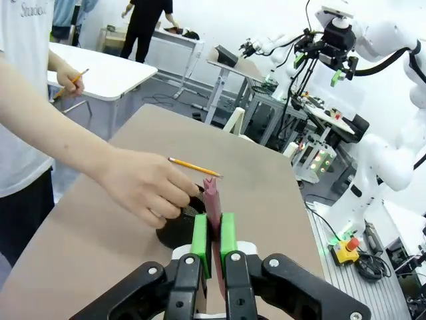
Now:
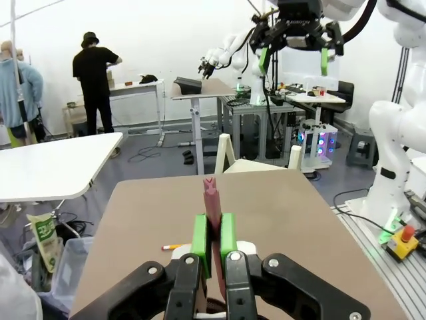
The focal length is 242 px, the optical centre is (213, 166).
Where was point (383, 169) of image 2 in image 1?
[353, 185]
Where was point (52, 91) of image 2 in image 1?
[100, 9]
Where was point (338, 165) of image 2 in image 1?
[323, 186]
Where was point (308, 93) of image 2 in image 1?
[325, 111]
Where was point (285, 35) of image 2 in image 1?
[319, 51]
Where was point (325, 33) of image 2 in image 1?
[346, 62]
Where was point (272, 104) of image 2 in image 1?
[290, 105]
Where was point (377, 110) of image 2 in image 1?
[368, 139]
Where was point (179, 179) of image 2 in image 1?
[194, 121]
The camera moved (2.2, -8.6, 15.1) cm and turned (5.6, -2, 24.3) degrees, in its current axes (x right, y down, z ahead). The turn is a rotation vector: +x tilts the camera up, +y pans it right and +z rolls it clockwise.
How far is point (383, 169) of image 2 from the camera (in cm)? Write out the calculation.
In image 1: (353, 185)
Lens distortion: too large to triangulate
Depth ≈ 60.1 cm
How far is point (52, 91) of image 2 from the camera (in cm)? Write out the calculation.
In image 1: (100, 9)
Lens distortion: too large to triangulate
Depth ≈ 339.2 cm
